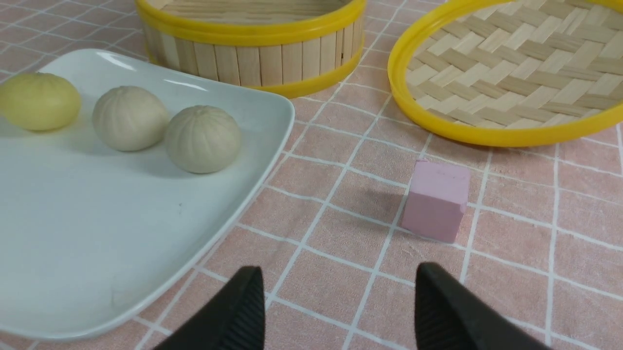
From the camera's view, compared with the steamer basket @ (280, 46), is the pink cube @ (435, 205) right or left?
right
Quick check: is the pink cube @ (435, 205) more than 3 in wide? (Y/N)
N
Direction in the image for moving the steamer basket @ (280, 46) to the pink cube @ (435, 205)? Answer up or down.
down
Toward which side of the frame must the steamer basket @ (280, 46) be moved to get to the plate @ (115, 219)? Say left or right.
left
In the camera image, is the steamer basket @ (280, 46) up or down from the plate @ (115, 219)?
up
